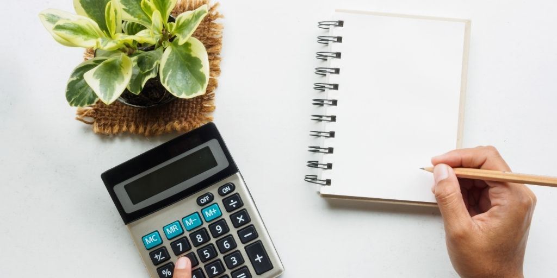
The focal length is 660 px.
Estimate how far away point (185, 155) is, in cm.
68.1
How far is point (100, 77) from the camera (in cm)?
56.5
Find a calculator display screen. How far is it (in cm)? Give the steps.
Position in the image: (170, 175)
Opposite edges: (128, 195), (212, 155)
Size in pixels = √((212 - 128)² + (195 - 155)²) = 93 px
Real size ≈ 9.7 cm
Distance = focal length × real size / size in pixels = 660 × 9.7 / 93 = 68.8 cm
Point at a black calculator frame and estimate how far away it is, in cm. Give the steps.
Position in the image: (161, 158)
Opposite edges: (111, 194), (223, 143)
Size in pixels = √((223 - 111)² + (194 - 143)²) = 123 px
Real size ≈ 12.8 cm
Distance = focal length × real size / size in pixels = 660 × 12.8 / 123 = 68.7 cm
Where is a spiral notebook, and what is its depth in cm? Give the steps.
Position in the image: (385, 102)
Opposite edges: (357, 198), (412, 16)
Size in pixels = √((412 - 357)² + (198 - 16)²) = 190 px
Real size ≈ 20.5 cm
Distance = focal length × real size / size in pixels = 660 × 20.5 / 190 = 71.2 cm
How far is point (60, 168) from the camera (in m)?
0.719
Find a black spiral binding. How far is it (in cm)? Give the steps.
Position in the image: (325, 101)
Opposite edges: (318, 183), (331, 21)
Size in pixels = √((331 - 318)² + (183 - 21)²) = 163 px
Real size ≈ 17.7 cm
Distance = focal length × real size / size in pixels = 660 × 17.7 / 163 = 71.7 cm
